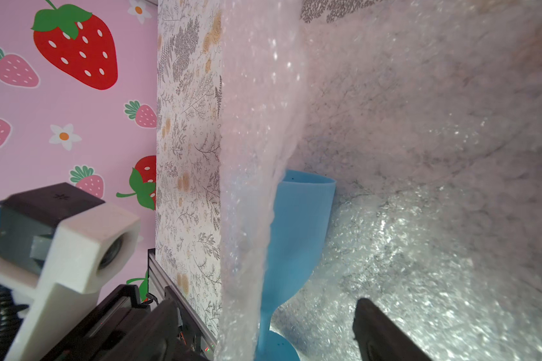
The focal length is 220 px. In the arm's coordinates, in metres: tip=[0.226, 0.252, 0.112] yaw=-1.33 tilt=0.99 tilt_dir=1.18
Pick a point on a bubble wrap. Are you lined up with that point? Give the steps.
Bubble wrap: pixel (428, 234)
Spot straight below the gripper: (374, 269)
Gap right in the image: about 0.033 m
Gap up in the image: about 0.027 m
Image right, in the arm's axes = (cos(yaw), sin(yaw)) = (cos(-1.33), sin(-1.33)) = (0.238, -0.971)
Image up, in the arm's axes = (-sin(yaw), cos(yaw)) = (0.971, 0.238)
Move = gap right * image right + gap up * image up = 0.033 * (0.238, -0.971) + 0.027 * (0.971, 0.238) = (0.034, -0.026) m
Goal = tip + move = (0.226, 0.252) + (0.034, -0.026) = (0.260, 0.226) m
Distance to move = sqrt(0.034^2 + (-0.026)^2) = 0.043 m
Lined up (within 0.02 m)? 0.043 >= 0.02, so no
